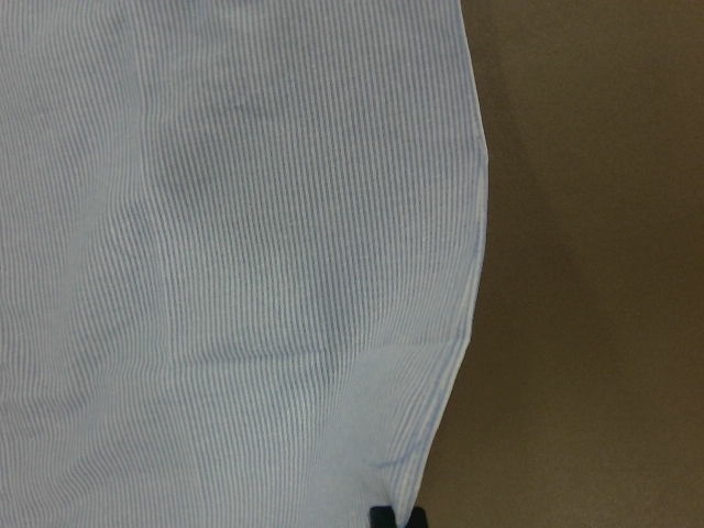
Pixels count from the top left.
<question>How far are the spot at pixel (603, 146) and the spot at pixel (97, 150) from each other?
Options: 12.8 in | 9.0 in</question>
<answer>9.0 in</answer>
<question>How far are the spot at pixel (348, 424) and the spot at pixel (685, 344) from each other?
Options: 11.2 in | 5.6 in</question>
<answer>5.6 in</answer>
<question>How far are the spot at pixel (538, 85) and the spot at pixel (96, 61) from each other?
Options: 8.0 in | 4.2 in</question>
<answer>8.0 in</answer>
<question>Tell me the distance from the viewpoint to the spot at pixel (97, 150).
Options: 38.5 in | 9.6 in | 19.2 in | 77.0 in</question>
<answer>9.6 in</answer>
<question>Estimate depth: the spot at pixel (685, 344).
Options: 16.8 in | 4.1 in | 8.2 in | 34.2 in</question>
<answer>8.2 in</answer>
